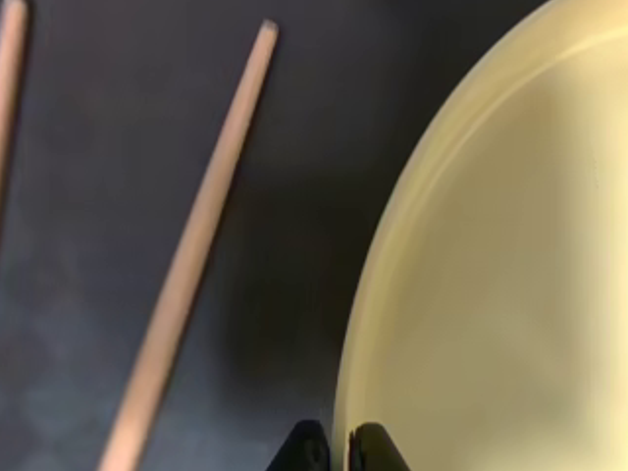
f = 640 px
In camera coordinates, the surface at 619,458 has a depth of 4.9 in.
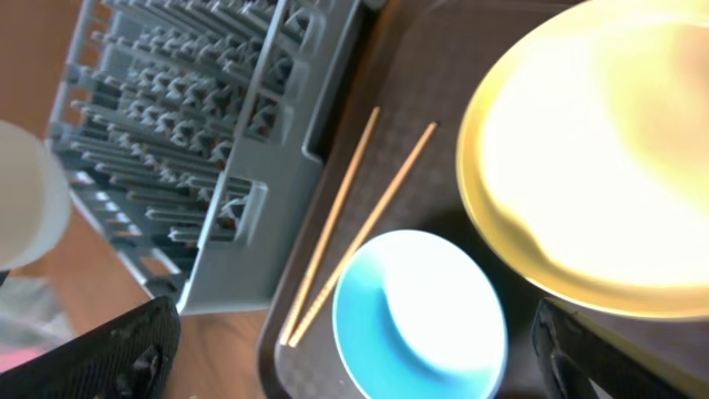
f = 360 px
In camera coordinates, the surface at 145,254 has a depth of 15.0 in.
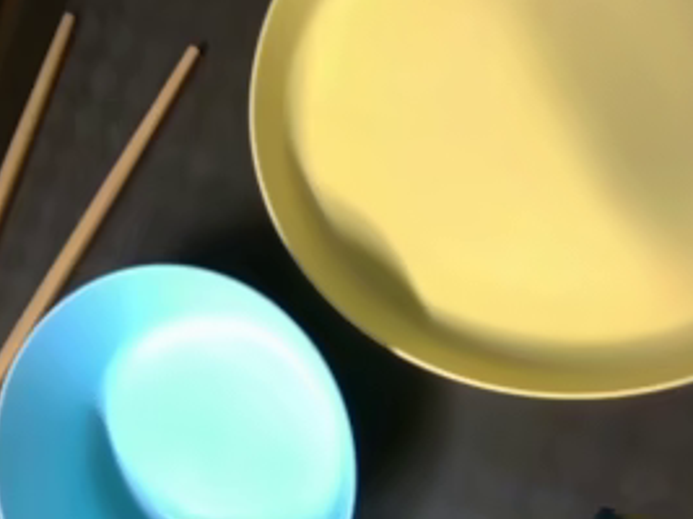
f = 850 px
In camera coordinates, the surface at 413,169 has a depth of 11.5 in.
